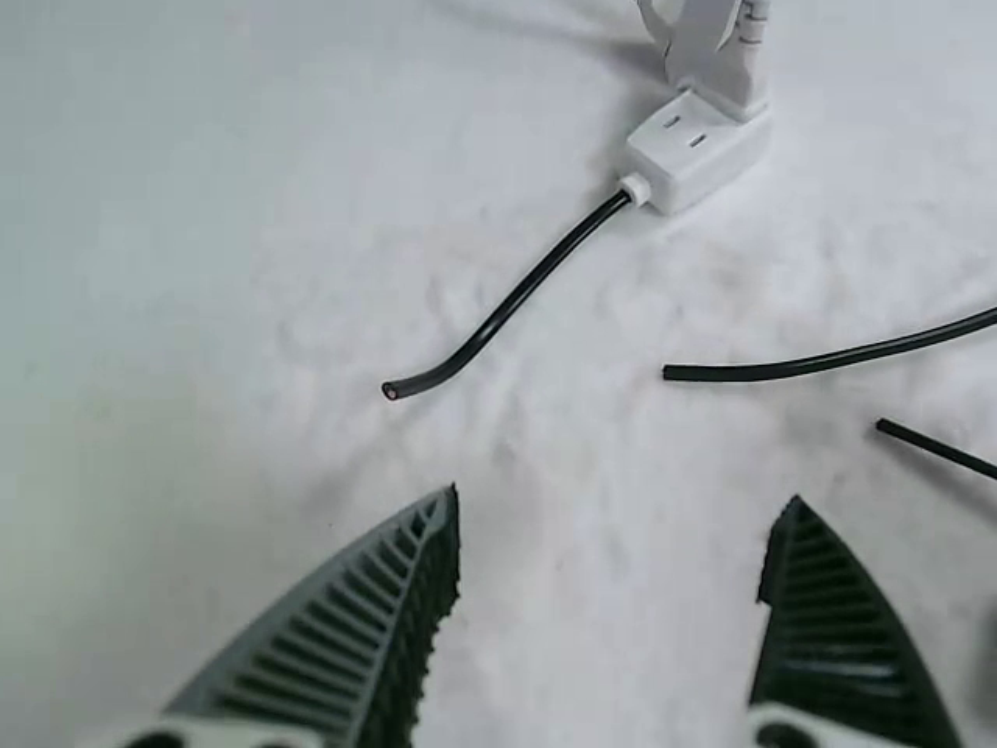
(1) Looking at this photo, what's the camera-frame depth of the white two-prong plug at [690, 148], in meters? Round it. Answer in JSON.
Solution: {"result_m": 0.22}
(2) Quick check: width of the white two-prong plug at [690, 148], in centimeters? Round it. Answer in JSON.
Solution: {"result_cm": 4}
